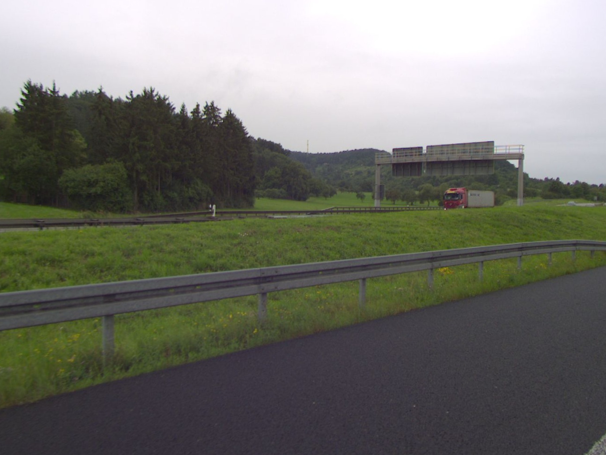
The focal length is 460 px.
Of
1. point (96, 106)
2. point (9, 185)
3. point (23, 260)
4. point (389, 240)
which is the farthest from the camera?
point (96, 106)

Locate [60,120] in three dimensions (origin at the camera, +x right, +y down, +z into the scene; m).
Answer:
(-32.53, -13.74, 59.50)

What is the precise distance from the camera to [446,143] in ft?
207

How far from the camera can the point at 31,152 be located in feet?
188

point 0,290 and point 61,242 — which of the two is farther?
point 61,242

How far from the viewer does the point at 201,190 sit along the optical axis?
75984 millimetres

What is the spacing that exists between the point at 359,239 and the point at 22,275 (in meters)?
9.07

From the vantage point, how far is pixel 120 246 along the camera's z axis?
9535 mm

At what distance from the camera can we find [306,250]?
39.0 feet

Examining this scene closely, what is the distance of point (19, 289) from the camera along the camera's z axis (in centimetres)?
701

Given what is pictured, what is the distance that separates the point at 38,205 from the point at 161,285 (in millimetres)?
55291

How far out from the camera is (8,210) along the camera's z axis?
45.8m

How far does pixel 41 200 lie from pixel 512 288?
67.1 metres

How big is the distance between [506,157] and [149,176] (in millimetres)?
45497

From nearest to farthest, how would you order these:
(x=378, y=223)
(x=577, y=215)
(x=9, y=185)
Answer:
(x=378, y=223), (x=577, y=215), (x=9, y=185)

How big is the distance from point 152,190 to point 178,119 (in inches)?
610

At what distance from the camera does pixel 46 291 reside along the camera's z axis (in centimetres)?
705

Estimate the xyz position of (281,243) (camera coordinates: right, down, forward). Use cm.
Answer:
(-57, 40, 1215)

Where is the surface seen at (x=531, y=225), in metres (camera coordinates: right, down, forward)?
(11.63, -0.13, 24.61)

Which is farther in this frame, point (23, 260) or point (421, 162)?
point (421, 162)

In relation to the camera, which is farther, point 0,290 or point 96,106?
point 96,106

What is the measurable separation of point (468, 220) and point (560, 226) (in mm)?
8566

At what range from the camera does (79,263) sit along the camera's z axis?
328 inches
